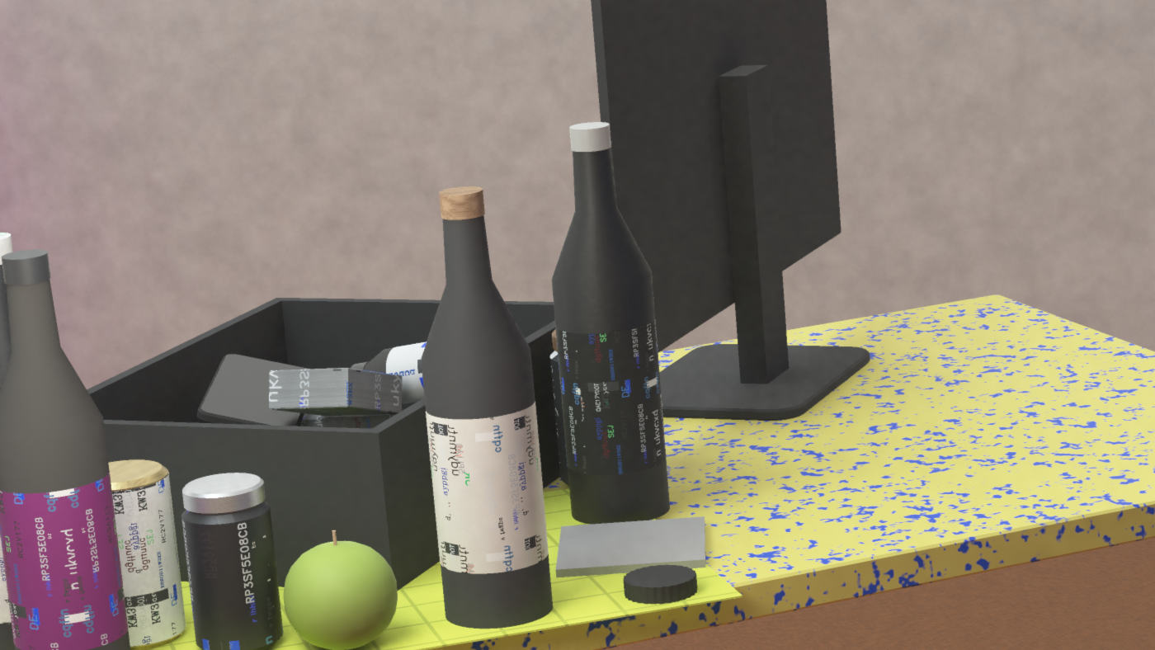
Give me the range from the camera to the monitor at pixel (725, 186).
9.1 feet
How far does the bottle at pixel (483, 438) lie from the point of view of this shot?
7.2 feet
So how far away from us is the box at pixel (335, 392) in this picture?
8.0 feet
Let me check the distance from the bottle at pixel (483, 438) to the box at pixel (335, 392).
0.9 feet
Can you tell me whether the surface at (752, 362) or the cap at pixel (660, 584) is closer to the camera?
the cap at pixel (660, 584)
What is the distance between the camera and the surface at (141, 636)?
7.3 feet
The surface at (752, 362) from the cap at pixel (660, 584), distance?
1.9 feet
